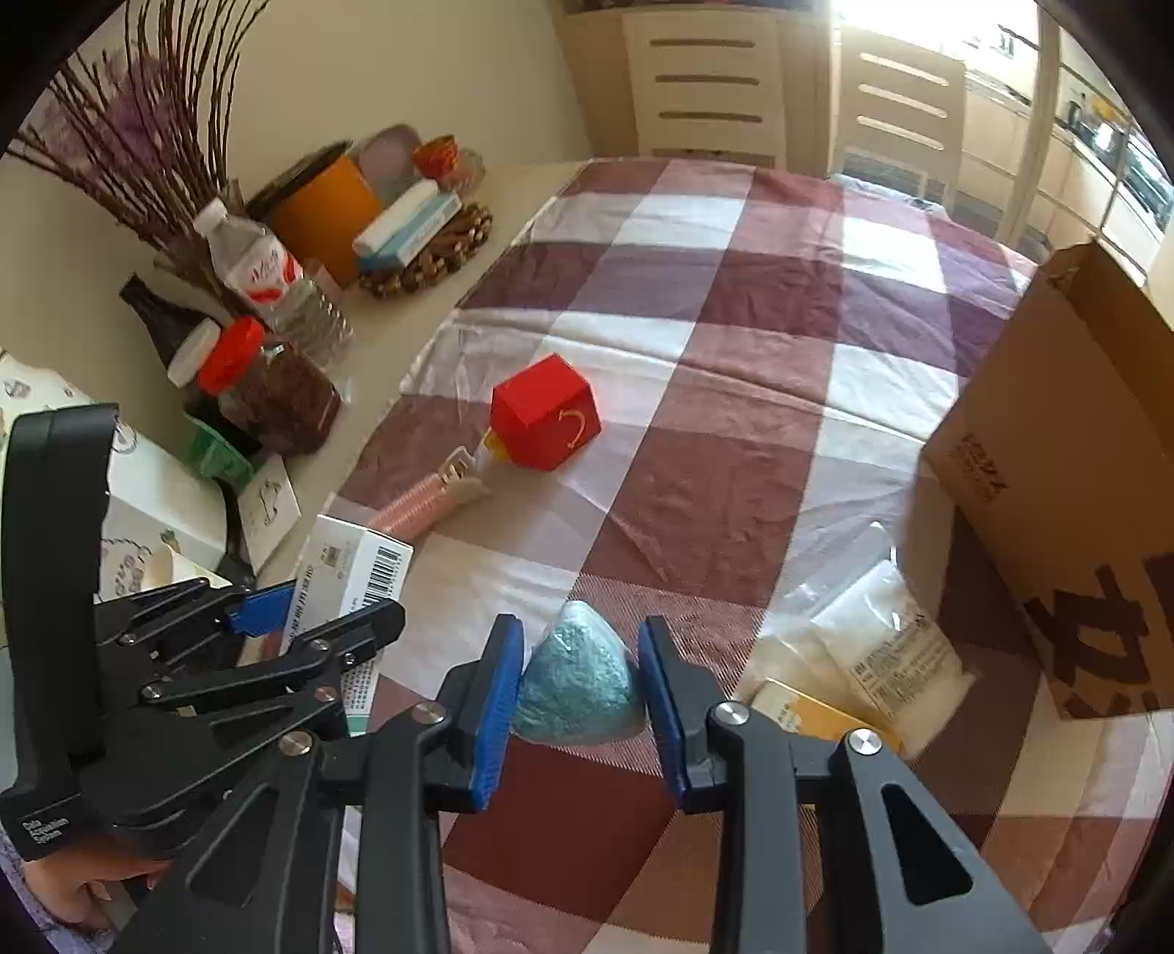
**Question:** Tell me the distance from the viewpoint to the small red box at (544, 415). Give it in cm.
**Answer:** 24.4 cm

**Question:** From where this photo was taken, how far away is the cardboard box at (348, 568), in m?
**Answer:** 0.153 m

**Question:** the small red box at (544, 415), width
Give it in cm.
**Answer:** 6.0 cm

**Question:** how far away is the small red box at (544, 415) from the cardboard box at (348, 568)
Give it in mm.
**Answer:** 135 mm

